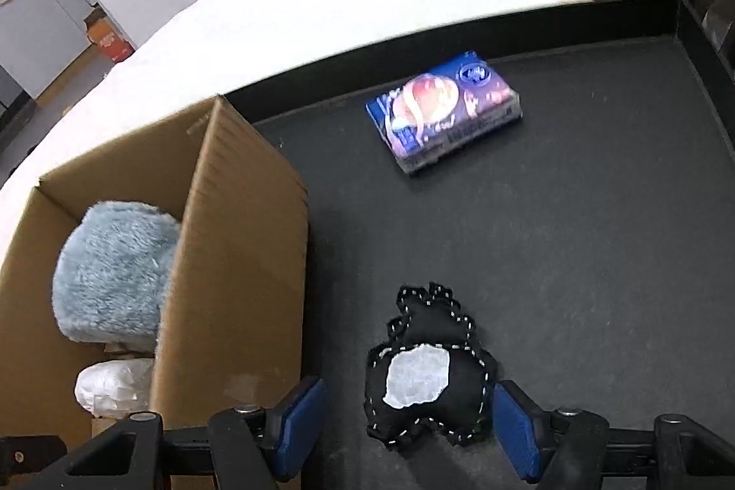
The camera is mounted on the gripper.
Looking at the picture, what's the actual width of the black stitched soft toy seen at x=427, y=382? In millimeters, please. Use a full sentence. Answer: To fit around the black stitched soft toy seen at x=427, y=382, the fingers should spread 51 millimeters.
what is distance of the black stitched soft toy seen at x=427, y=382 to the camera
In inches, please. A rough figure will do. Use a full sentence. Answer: Measured from the camera, the black stitched soft toy seen at x=427, y=382 is 7 inches away.
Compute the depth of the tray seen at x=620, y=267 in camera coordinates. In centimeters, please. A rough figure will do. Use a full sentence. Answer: In camera coordinates, the tray seen at x=620, y=267 has a depth of 19 centimeters.
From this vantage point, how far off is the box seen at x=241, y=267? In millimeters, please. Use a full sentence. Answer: The depth of the box seen at x=241, y=267 is 172 millimeters.
